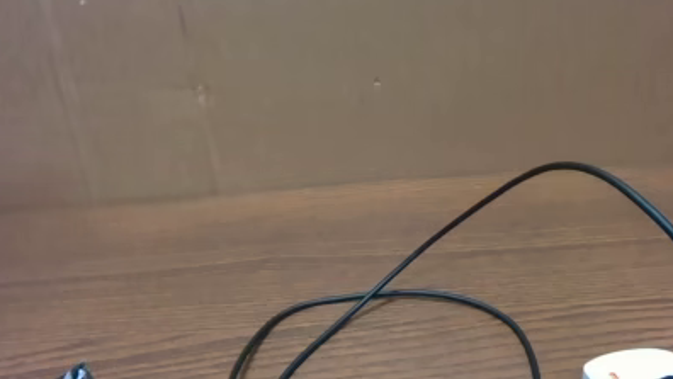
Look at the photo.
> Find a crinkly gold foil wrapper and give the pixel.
Not found
> Measure the straight-line distance from the brown wall @ <354, 33> to the spot at <28, 340>. Roughly is fine. Spell it out.
Forty centimetres
